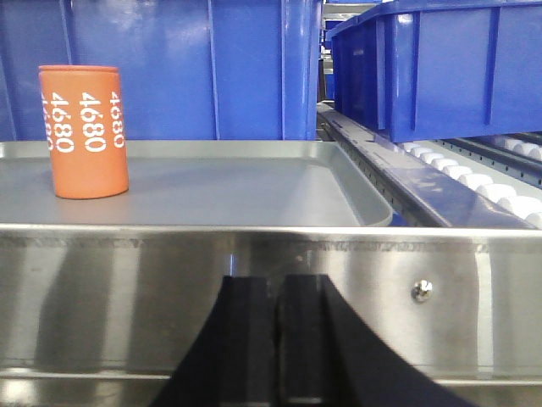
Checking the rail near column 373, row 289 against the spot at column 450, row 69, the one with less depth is the rail near column 373, row 289.
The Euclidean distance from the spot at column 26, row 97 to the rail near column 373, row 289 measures 40.1 centimetres.
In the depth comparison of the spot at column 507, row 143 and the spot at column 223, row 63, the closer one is the spot at column 223, row 63.
